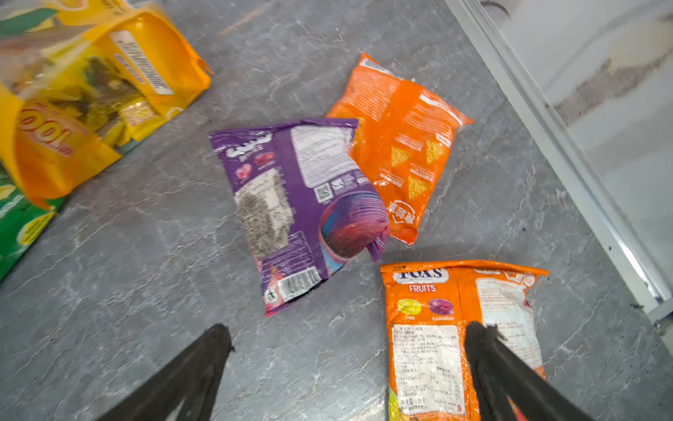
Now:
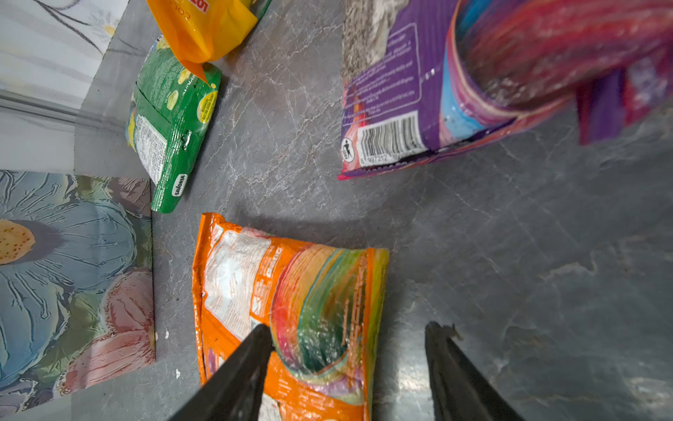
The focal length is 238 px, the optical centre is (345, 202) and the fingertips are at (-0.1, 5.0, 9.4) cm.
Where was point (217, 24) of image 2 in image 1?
[79, 163]
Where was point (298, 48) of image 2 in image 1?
[170, 190]
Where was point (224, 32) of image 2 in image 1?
[84, 167]
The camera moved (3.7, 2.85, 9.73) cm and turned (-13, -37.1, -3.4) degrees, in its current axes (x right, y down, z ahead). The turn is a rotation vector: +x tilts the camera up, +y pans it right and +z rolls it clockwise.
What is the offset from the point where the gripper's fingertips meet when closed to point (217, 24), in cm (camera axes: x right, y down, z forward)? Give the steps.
Match in image 1: (79, 163)
Lens distortion: small, but non-square pixels can throw off triangulation
Depth by eye: about 17.1 cm
Right of the camera: about -9.3 cm
Down from the camera: about -12.0 cm
From the fingertips = (right, down, depth) - fingertips = (-9.3, -12.0, 17.1) - (-0.1, 5.0, 9.4) = (-9.2, -17.0, 7.7) cm
Would closing now pinch that exact spot? no
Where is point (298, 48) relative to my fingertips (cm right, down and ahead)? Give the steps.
Match in image 1: (170, 190)
Lens distortion: small, but non-square pixels can throw off triangulation
Depth by eye: about 16.7 cm
Right of the camera: about -3.3 cm
Down from the camera: about -10.1 cm
From the fingertips = (right, down, depth) - fingertips = (-3.3, -10.1, 16.7) - (-0.1, 5.0, 9.4) = (-3.2, -15.1, 7.3) cm
Would closing now pinch that exact spot? no
